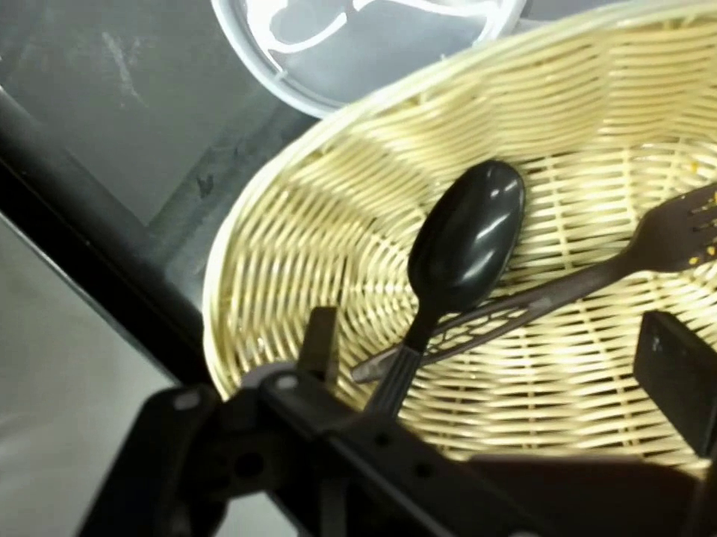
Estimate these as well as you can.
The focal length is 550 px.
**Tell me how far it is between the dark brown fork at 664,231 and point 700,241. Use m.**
0.012 m

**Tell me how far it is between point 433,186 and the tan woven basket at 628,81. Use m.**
0.073 m

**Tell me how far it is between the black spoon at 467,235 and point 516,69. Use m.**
0.075 m

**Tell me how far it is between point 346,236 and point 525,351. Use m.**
0.088 m

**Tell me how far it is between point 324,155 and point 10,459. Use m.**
1.879 m

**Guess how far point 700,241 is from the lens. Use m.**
0.180 m

